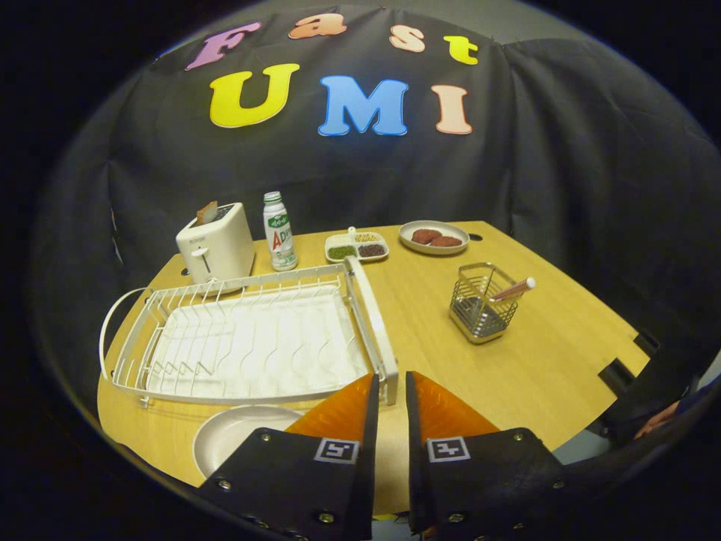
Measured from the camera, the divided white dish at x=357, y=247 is 626 mm away.
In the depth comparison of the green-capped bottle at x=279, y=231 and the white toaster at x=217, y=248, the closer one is the white toaster.
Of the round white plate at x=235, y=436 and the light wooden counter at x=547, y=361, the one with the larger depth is the light wooden counter.
